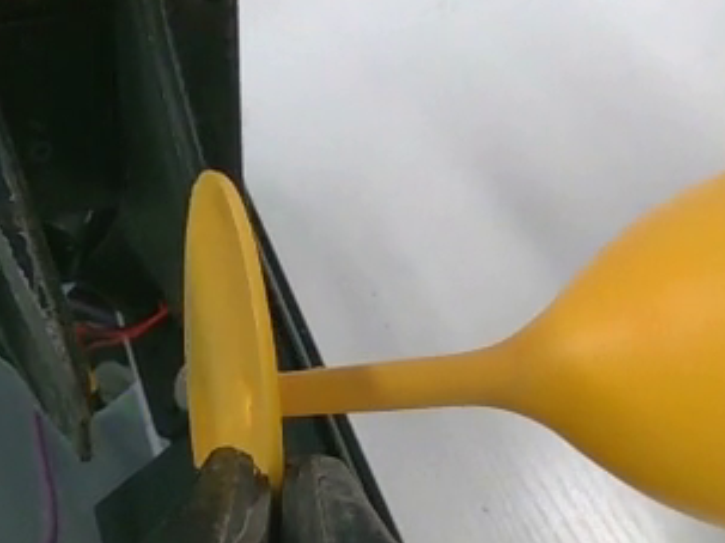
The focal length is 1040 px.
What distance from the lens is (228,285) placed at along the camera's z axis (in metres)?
0.163

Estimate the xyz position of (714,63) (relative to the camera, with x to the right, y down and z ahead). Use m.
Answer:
(0.136, -0.080, 0.417)

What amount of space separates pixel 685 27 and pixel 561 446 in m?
0.177

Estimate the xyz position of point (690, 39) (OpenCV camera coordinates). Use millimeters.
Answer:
(130, -92, 428)

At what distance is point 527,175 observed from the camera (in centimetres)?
44.7

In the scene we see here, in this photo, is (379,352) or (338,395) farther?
(379,352)

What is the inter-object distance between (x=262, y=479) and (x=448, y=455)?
286 millimetres

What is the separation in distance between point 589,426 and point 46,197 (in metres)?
0.134

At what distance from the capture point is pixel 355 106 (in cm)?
52.5

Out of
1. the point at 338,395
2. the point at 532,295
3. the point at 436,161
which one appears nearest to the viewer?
the point at 338,395

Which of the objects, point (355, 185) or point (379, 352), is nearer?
point (379, 352)

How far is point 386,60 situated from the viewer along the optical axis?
1.718ft

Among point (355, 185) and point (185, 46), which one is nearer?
point (185, 46)

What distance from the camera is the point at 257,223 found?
52.8 centimetres

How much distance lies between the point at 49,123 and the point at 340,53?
334mm

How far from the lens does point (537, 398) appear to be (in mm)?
182

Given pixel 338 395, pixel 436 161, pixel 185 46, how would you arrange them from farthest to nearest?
1. pixel 436 161
2. pixel 185 46
3. pixel 338 395

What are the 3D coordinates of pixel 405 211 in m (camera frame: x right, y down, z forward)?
(0.019, -0.027, 0.477)

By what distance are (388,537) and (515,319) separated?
0.321m

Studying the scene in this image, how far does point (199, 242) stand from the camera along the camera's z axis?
176mm

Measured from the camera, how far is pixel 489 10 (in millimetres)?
497

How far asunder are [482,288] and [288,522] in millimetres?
317

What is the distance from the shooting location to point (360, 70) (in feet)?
1.746
